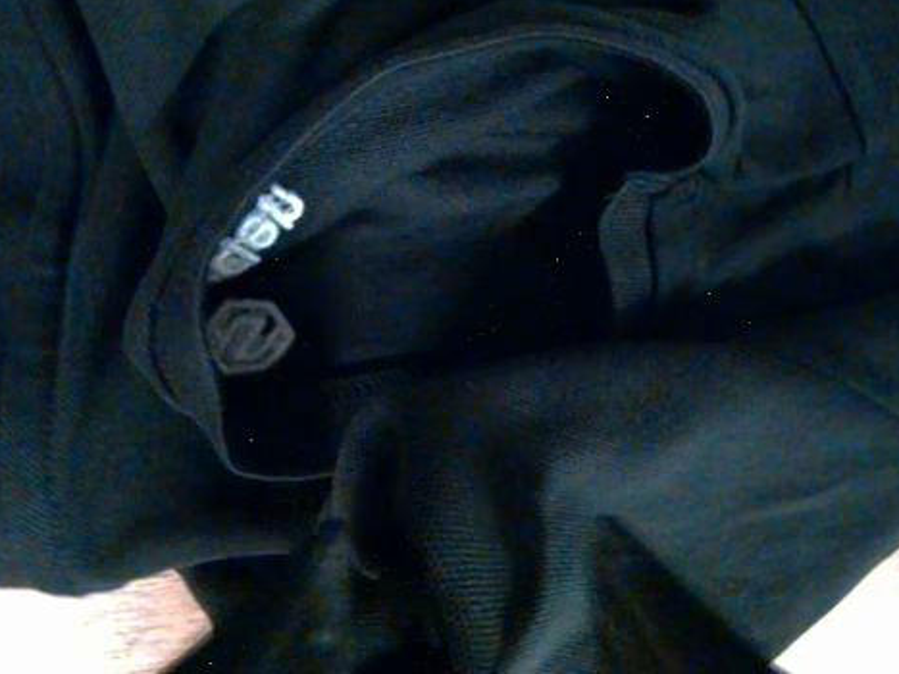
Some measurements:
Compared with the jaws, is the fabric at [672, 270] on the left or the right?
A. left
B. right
B.
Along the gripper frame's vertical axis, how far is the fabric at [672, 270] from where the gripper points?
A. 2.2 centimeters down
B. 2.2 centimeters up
B.
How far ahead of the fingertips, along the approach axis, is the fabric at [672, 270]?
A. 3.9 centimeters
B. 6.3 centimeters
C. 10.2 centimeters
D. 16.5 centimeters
B.
